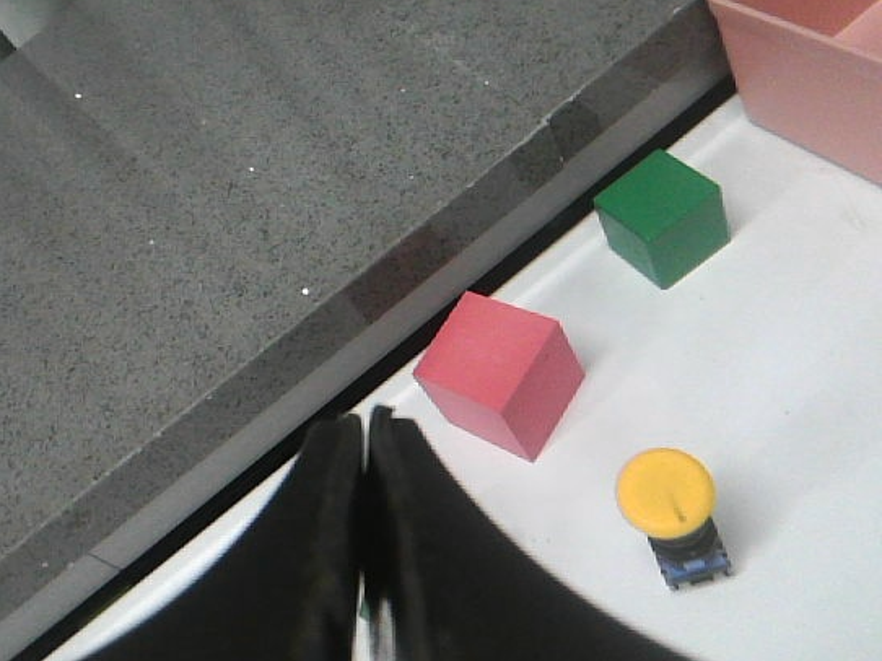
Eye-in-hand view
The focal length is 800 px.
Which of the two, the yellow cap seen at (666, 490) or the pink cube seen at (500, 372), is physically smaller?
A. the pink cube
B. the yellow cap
B
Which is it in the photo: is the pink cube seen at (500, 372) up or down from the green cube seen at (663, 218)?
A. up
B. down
B
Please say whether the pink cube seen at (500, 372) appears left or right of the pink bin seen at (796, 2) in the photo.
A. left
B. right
A
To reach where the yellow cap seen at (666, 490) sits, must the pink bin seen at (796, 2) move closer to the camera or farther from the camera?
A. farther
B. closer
B
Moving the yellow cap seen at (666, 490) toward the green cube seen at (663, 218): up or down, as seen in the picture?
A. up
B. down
A
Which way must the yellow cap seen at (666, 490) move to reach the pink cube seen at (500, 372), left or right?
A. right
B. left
B
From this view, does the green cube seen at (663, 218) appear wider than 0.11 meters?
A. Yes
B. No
B
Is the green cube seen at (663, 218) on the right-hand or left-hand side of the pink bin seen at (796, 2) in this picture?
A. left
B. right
A
